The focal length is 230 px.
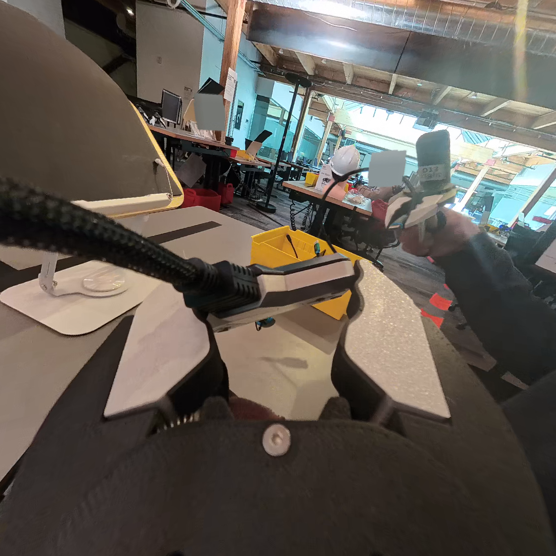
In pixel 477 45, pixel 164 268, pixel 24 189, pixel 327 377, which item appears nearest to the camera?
pixel 24 189

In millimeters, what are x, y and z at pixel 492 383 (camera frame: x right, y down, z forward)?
(358, 176, 390)

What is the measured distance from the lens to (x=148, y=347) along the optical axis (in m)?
0.074

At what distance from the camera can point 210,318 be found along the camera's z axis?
0.097 metres

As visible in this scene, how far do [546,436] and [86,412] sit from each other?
384 mm

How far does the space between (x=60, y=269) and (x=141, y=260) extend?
0.551m

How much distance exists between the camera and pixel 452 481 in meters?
0.044

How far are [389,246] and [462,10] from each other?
2.652 meters

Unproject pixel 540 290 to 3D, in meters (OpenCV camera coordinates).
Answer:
(2.282, 0.109, 2.027)

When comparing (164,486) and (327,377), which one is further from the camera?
(327,377)

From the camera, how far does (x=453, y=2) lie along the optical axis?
2.587 meters

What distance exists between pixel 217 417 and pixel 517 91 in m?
4.906

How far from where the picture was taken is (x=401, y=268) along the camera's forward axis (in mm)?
3458

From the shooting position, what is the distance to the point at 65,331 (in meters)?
0.335

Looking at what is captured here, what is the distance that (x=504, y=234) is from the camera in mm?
3518

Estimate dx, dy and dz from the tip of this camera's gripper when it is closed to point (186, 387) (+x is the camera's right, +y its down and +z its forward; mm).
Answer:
(-25, 41, -79)

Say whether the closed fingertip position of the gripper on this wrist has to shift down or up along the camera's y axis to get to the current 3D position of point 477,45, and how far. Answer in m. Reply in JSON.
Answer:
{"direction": "up", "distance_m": 2.896}

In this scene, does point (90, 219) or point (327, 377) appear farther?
point (327, 377)

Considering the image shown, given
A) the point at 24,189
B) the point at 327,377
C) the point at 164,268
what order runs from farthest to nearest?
the point at 327,377 > the point at 164,268 > the point at 24,189

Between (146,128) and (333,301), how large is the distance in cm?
52.9

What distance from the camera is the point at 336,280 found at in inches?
4.25

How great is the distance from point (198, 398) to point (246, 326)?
387 millimetres

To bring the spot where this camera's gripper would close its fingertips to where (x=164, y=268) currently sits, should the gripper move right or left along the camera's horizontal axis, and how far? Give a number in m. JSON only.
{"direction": "left", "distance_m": 0.029}

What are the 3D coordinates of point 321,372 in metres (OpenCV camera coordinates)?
(0.074, 0.162, 0.400)

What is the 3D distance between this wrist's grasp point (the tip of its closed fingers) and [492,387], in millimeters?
466

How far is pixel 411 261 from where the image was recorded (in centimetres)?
394.9
